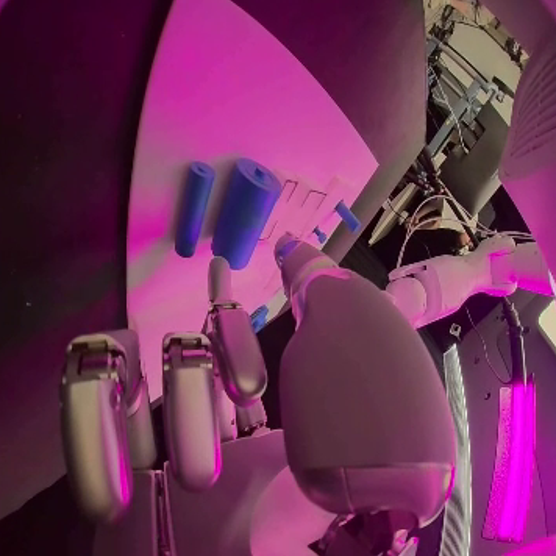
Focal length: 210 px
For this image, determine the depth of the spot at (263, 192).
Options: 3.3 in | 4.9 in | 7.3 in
4.9 in

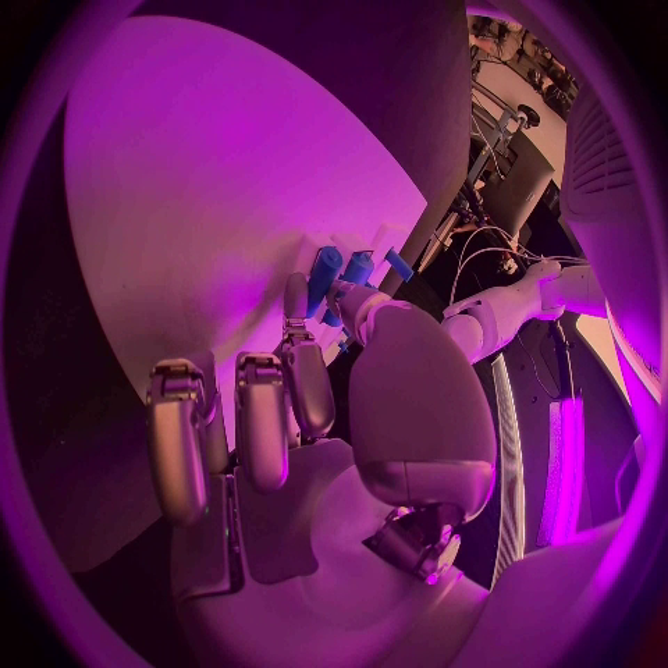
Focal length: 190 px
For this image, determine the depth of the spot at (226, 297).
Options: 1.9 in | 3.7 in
3.7 in

